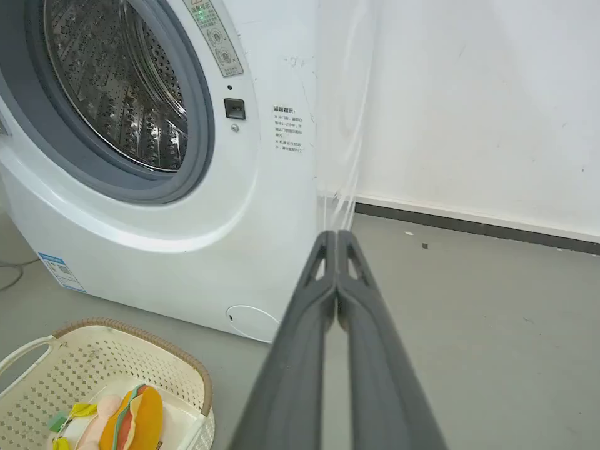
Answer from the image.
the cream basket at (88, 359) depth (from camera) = 560 millimeters.
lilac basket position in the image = No lilac basket visible.
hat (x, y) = Not visible.
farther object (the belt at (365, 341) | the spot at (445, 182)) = Not in view.
